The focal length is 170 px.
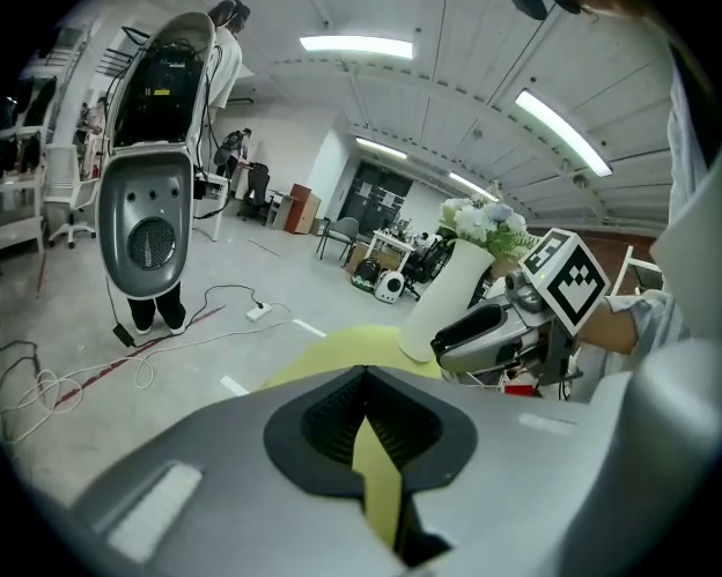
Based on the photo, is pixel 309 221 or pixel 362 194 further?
pixel 362 194

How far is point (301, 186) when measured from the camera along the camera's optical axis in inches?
119.89

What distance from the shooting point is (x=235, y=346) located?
82.3 cm

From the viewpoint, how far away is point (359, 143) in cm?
379.8

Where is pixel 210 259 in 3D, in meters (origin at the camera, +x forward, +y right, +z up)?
(1.357, -1.446, 0.271)

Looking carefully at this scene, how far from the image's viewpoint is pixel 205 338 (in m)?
0.751

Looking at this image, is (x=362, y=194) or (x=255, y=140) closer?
(x=255, y=140)

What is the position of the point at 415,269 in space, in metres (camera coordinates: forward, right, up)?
(2.676, 0.870, 0.293)

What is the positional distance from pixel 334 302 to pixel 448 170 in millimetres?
3720

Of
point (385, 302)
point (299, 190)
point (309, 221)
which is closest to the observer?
point (385, 302)

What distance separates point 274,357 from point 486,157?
4.057 m

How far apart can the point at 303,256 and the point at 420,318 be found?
95.89 inches

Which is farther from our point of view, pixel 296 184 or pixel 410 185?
pixel 410 185

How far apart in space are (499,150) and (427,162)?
1835mm

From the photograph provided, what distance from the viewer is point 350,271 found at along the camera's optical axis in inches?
102.40

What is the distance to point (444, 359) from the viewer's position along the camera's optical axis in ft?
0.569

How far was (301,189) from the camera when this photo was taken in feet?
10.034

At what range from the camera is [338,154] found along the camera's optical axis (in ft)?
11.411

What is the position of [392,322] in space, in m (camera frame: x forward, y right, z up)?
(1.857, 0.345, -0.366)

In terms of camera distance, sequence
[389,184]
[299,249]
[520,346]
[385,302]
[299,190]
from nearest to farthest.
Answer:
[520,346] → [385,302] → [299,249] → [299,190] → [389,184]

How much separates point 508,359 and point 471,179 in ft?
14.608

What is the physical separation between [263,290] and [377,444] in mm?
1490

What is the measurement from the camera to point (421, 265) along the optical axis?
2834 millimetres
